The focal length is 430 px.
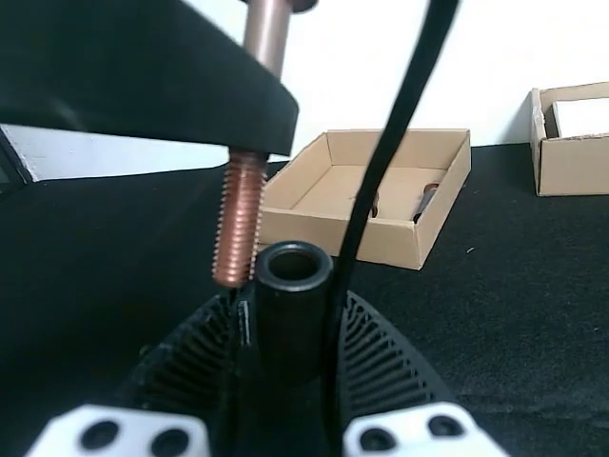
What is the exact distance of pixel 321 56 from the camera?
456 mm

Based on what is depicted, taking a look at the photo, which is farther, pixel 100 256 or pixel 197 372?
pixel 100 256

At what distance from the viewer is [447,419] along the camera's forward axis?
78mm

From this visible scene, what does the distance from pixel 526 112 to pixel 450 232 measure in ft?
0.57

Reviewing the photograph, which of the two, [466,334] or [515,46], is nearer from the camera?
[466,334]

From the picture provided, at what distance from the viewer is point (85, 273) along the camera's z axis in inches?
16.17

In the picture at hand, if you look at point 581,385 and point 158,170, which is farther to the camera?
point 158,170

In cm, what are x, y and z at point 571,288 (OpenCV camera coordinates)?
(17.1, 4.2, 27.3)

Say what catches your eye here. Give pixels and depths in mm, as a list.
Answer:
- sleeve [290,300]: 103 mm

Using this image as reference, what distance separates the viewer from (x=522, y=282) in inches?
11.38

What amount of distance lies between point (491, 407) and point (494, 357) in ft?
0.11

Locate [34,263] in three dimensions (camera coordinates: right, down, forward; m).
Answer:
(-0.278, 0.044, 0.455)

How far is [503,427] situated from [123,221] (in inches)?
16.57

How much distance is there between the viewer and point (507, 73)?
1.357ft

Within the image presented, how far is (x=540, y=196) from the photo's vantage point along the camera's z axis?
0.36 meters

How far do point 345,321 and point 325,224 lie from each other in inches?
8.51

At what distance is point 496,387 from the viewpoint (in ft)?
0.76

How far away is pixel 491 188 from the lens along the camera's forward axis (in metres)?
0.39
